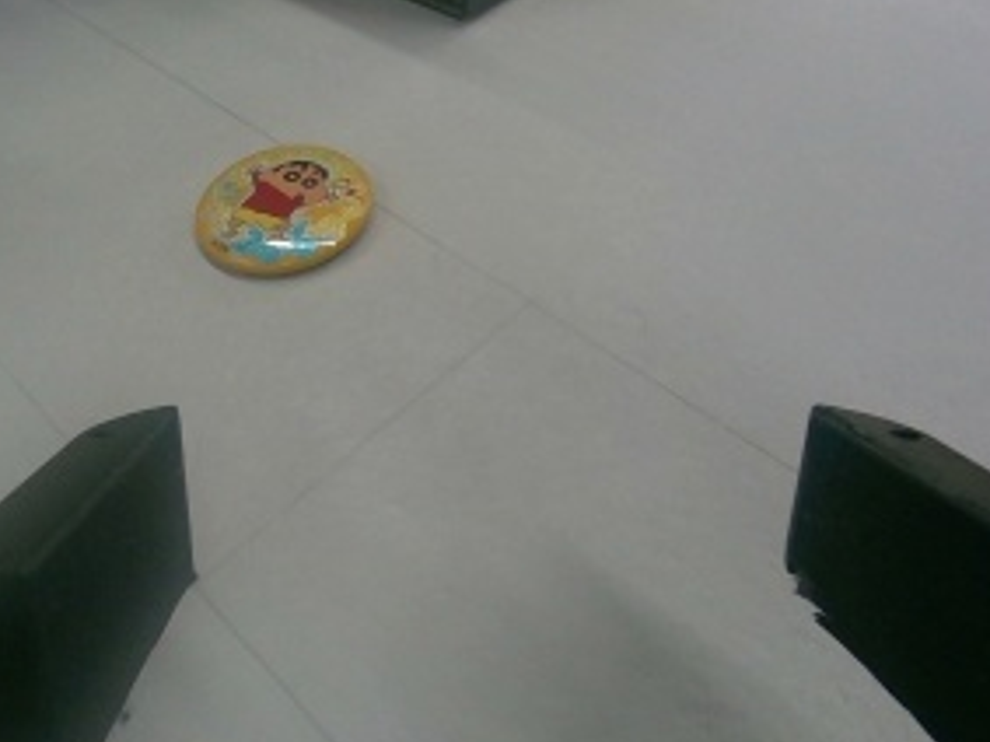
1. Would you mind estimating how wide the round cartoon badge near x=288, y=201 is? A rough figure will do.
4 centimeters
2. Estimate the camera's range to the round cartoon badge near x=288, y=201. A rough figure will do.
18 centimeters
